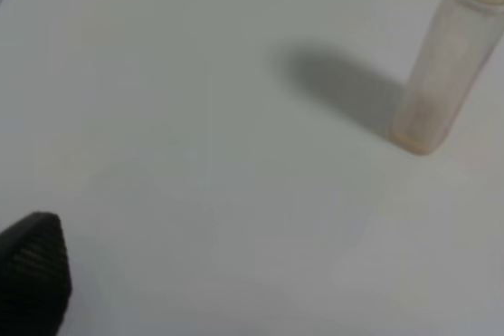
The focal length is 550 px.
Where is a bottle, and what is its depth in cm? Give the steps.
Position in the image: (470, 19)
Edge pixels: (425, 37), (482, 64)
Size in the image = √((482 − 425)² + (64 − 37)²) = 63 px
Actual size ≈ 3.6 cm
Distance from the camera = focal length × actual size / size in the image = 550 × 3.6 / 63 = 31.4 cm
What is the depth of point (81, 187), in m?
0.349
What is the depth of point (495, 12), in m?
0.293
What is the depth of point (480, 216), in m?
0.343
